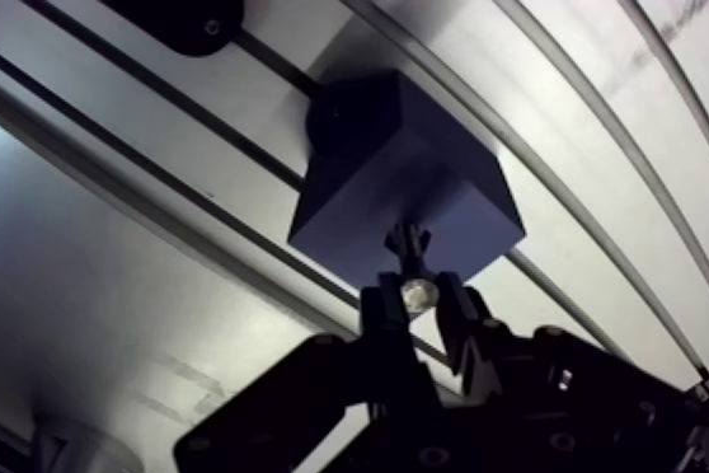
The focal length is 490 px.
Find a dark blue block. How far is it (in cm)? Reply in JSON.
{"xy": [400, 168], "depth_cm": 18.5}
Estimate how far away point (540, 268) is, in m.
0.295
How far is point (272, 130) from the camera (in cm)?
25.7
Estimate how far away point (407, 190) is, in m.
0.190
